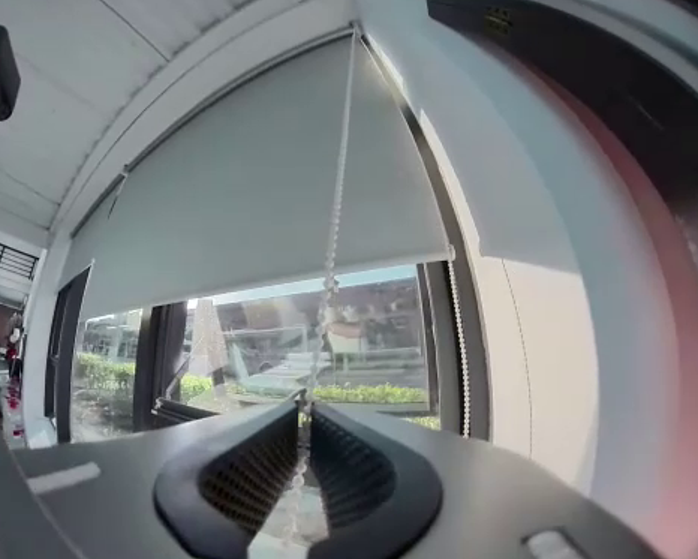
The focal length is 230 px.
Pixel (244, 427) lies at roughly 2.7 inches from the camera.
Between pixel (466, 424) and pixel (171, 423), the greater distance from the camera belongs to pixel (171, 423).
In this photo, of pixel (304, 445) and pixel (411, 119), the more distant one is pixel (411, 119).
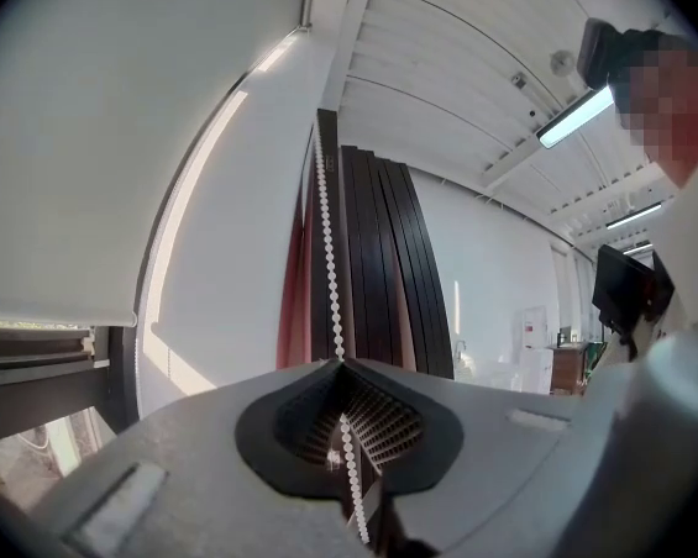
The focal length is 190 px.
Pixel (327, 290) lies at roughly 13.3 inches from the camera.
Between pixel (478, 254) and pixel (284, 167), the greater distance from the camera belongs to pixel (478, 254).
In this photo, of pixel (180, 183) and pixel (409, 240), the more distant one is pixel (409, 240).
